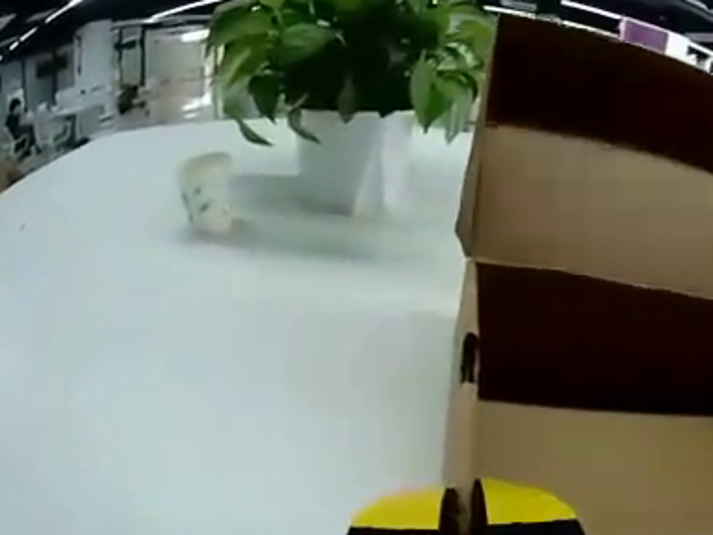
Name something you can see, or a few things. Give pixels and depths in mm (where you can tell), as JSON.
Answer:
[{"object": "white table", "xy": [120, 421]}, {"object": "small cup", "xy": [206, 187], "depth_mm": 423}]

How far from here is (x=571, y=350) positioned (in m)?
0.201

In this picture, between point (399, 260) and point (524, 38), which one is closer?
point (524, 38)

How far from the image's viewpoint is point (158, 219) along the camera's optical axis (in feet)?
1.653

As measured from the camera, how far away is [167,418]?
0.231 metres

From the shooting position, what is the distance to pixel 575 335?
0.195 meters

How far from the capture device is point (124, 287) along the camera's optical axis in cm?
36.6

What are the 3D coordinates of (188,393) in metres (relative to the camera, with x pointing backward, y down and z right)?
(-0.249, 0.082, -0.121)

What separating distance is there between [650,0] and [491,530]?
272.49 inches

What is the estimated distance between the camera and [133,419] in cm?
22.8

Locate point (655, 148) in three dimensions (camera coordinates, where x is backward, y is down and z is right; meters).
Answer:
(-0.201, -0.088, 0.192)

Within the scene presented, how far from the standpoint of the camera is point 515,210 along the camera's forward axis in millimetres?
212

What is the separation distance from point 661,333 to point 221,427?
0.275 metres

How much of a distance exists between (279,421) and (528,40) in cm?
28.1

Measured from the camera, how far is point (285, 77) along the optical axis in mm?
384

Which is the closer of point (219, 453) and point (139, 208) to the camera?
point (219, 453)

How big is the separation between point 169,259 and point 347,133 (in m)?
0.237

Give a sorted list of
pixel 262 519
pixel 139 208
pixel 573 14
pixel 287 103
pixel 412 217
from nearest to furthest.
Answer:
pixel 262 519 → pixel 287 103 → pixel 412 217 → pixel 139 208 → pixel 573 14
